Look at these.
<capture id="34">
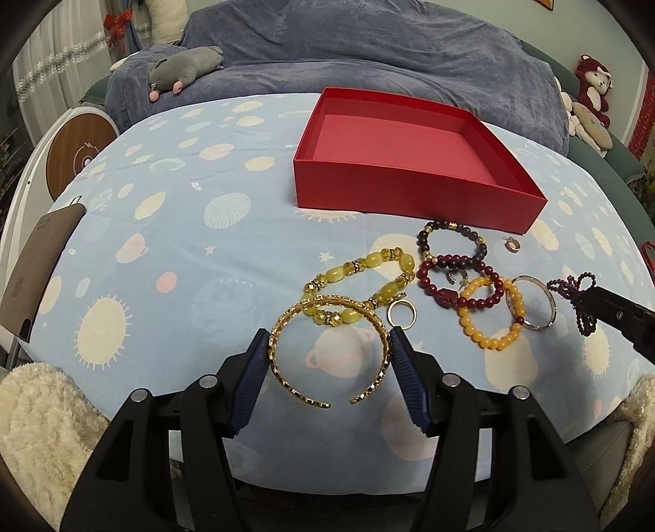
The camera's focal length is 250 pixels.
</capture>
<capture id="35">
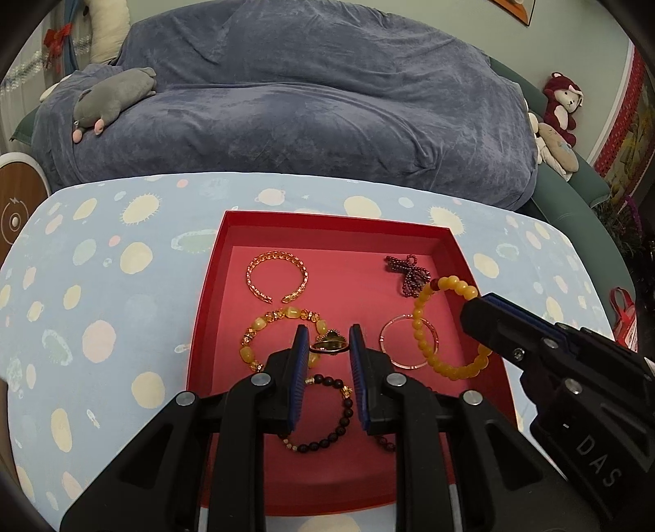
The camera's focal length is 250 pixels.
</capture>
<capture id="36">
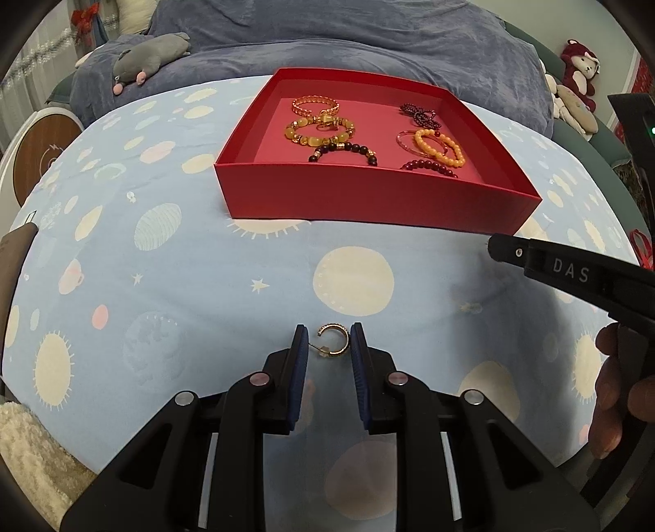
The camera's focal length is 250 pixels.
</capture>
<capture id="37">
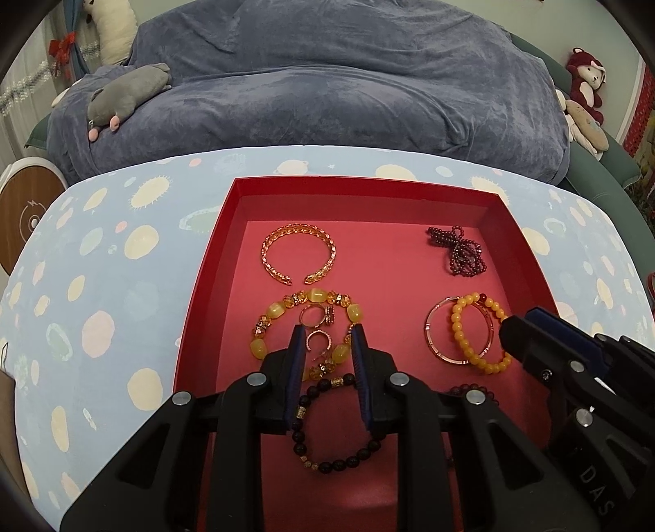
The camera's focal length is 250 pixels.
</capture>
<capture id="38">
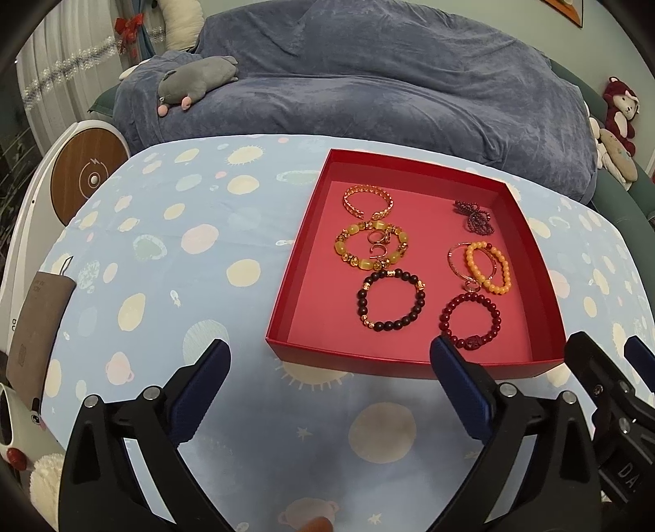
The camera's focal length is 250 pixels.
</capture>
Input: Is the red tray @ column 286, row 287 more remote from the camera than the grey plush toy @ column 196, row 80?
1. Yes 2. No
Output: 2. No
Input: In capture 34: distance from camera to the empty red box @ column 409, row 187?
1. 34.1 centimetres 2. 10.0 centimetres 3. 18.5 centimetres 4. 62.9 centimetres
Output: 3. 18.5 centimetres
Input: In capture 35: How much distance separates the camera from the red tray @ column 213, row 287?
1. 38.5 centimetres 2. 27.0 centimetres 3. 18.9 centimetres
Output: 3. 18.9 centimetres
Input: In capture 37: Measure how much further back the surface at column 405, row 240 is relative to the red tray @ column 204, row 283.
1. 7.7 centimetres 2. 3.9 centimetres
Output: 1. 7.7 centimetres
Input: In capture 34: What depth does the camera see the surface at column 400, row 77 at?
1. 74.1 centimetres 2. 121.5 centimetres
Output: 1. 74.1 centimetres
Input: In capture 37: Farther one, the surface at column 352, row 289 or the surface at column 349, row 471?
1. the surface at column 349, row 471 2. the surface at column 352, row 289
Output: 2. the surface at column 352, row 289
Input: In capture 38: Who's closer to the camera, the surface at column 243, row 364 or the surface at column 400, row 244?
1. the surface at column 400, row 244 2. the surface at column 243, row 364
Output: 2. the surface at column 243, row 364
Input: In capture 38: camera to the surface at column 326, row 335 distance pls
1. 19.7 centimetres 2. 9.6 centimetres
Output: 1. 19.7 centimetres
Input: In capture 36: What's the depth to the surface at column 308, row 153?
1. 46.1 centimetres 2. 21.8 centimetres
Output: 2. 21.8 centimetres
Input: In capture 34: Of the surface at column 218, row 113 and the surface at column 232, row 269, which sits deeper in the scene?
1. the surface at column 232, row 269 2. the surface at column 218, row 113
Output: 2. the surface at column 218, row 113
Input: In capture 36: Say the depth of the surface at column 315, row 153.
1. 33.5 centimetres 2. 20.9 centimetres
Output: 2. 20.9 centimetres
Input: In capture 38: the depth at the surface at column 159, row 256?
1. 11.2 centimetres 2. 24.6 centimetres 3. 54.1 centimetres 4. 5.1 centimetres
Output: 2. 24.6 centimetres
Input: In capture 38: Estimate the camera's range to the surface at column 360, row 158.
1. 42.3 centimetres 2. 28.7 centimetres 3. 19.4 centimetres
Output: 2. 28.7 centimetres
